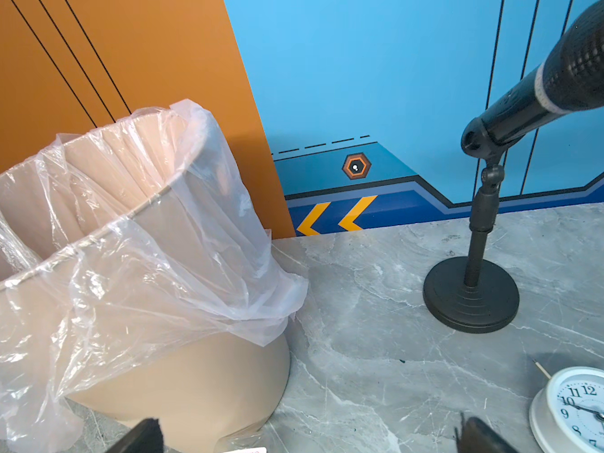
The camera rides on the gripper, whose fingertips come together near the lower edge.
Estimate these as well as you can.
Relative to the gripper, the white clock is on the right.
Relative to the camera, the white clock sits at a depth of 252 mm.
